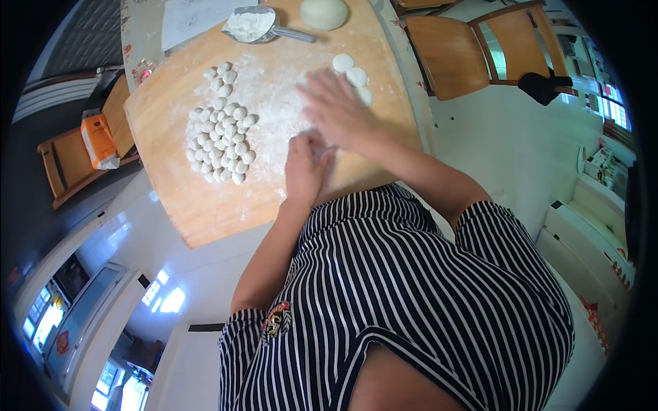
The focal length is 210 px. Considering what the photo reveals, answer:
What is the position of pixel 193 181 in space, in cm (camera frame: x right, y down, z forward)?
(-31.8, -7.7, 45.7)

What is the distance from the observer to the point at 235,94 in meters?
0.377

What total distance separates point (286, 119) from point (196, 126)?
21.3 centimetres

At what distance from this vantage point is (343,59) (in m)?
0.346

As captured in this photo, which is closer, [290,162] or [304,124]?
[290,162]

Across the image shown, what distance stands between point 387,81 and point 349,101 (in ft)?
0.406

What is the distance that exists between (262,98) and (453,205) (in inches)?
16.22

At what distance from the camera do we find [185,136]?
41.4 centimetres

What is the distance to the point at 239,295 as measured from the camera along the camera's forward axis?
30.5 cm

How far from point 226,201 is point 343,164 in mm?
293

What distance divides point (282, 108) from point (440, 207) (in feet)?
1.164

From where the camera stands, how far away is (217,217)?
19.69 inches

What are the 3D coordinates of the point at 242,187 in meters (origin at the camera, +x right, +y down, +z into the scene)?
(-0.183, -0.058, 0.466)

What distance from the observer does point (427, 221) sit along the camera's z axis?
1.218 feet

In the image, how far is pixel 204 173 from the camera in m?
0.440

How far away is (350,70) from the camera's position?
356 millimetres

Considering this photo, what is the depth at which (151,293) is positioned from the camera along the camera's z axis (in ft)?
12.773

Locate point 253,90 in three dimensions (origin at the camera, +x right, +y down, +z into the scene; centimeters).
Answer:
(-14.2, -26.0, 37.6)

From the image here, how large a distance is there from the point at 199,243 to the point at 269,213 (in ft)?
0.809
